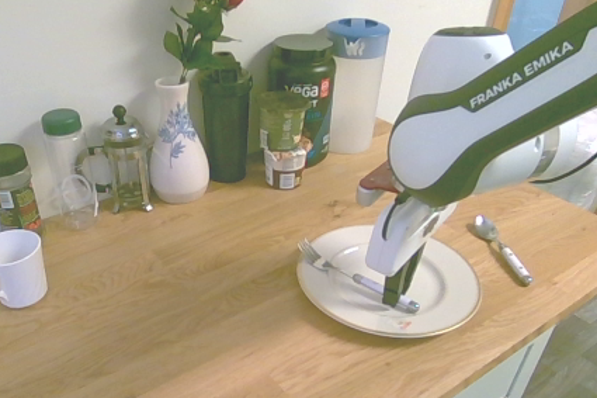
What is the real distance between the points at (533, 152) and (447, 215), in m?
0.24
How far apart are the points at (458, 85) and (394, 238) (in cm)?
16.5
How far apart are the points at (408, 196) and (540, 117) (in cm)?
20.9
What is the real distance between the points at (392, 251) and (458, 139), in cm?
17.9
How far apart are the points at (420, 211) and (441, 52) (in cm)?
16.5
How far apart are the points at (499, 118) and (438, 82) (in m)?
0.15
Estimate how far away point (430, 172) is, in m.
0.47
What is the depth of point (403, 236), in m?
0.60
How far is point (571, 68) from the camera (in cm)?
37.1
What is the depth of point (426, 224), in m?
0.65
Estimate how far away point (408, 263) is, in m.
0.69
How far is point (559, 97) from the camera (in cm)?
38.0
